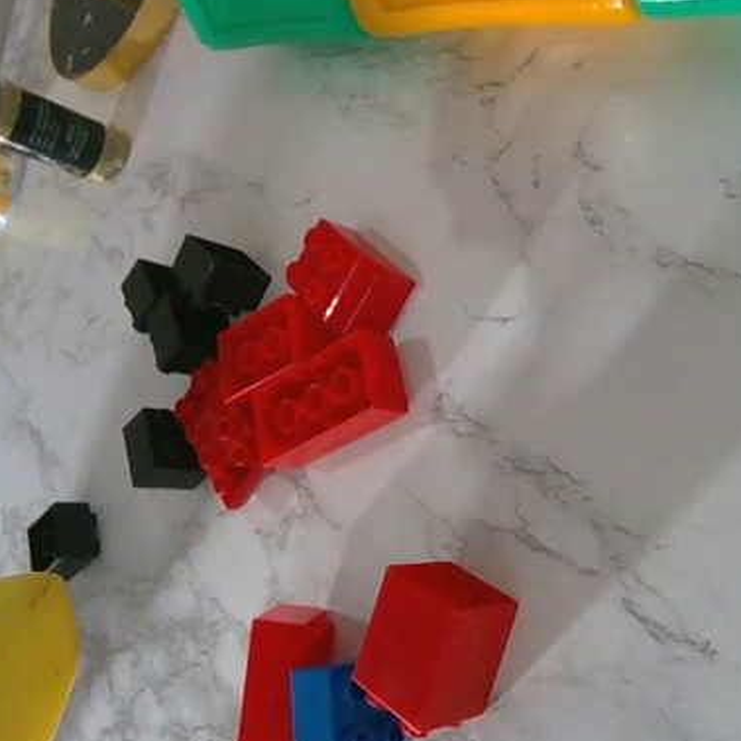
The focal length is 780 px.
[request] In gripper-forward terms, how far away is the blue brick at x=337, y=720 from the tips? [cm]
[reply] 10 cm
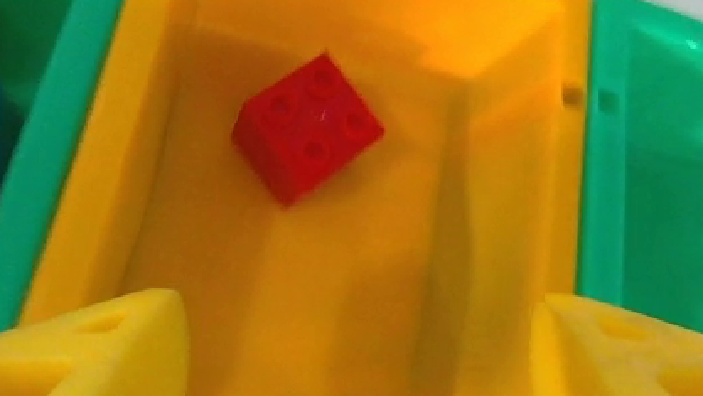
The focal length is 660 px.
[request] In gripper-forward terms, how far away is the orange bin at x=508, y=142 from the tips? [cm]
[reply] 10 cm
